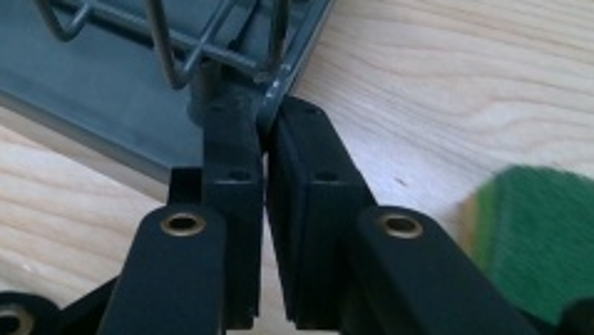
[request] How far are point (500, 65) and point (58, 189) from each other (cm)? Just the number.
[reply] 13.4
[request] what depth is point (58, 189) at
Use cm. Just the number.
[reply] 14.2
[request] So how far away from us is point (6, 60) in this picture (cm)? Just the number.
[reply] 13.9
